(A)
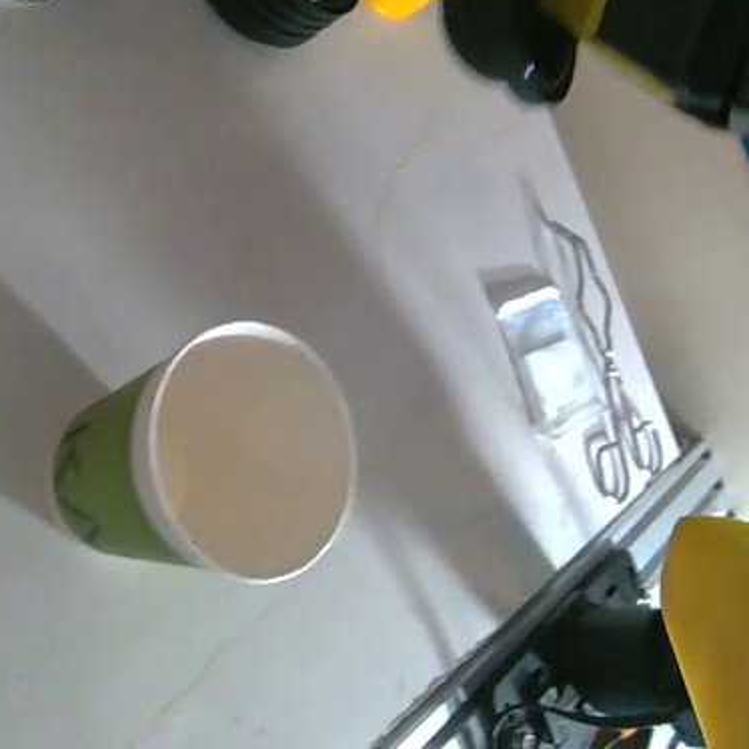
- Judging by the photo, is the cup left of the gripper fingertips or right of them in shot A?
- left
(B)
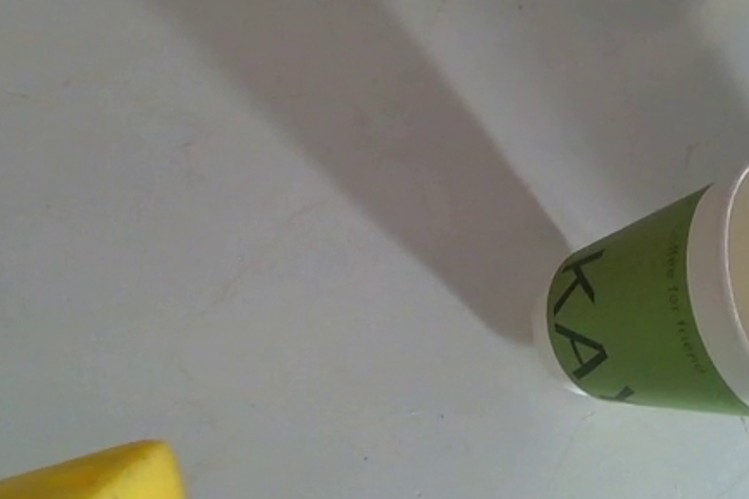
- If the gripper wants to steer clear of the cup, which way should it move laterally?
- left
